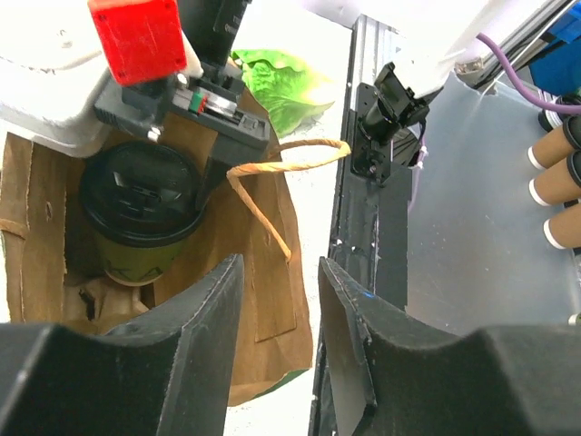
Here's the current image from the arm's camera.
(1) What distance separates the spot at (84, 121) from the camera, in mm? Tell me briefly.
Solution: Seen from the camera, the spot at (84, 121) lies at a depth of 94 mm.
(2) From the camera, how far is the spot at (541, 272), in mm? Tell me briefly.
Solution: The spot at (541, 272) appears at a camera distance of 638 mm.
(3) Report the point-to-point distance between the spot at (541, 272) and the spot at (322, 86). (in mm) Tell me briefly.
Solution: A string stretched from the spot at (541, 272) to the spot at (322, 86) would measure 515 mm.
